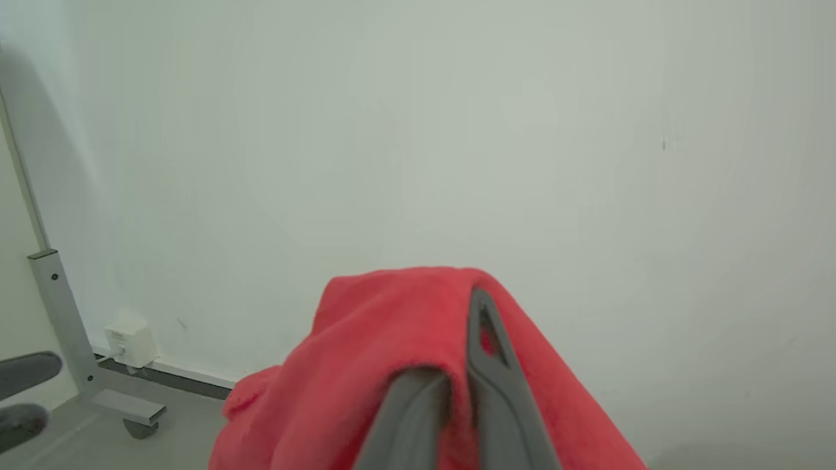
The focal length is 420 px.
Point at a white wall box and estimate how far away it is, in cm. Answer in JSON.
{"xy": [129, 343], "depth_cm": 88.6}
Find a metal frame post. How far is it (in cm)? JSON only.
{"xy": [60, 309], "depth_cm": 73.9}
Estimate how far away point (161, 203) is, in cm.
77.6
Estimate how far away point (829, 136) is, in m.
0.458
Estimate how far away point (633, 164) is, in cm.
53.1
